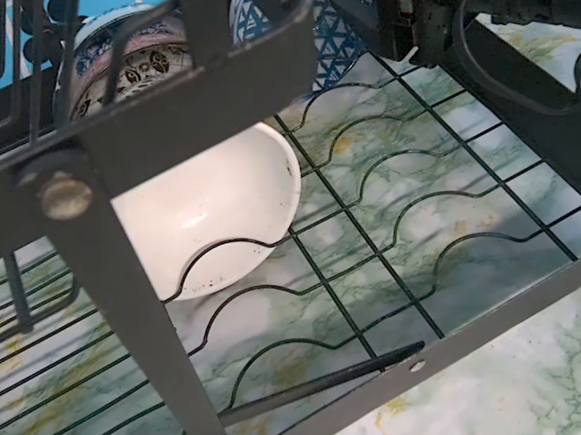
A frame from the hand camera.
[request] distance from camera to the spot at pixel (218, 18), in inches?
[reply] 3.2 inches.
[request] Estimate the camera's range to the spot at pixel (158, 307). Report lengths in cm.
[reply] 12.1 centimeters.
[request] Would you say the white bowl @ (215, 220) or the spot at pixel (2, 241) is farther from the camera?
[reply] The white bowl @ (215, 220).
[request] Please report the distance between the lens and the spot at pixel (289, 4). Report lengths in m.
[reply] 0.097 meters.
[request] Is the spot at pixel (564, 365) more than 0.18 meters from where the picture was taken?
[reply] Yes.
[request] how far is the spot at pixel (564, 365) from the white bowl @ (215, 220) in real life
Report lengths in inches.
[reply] 8.3 inches.
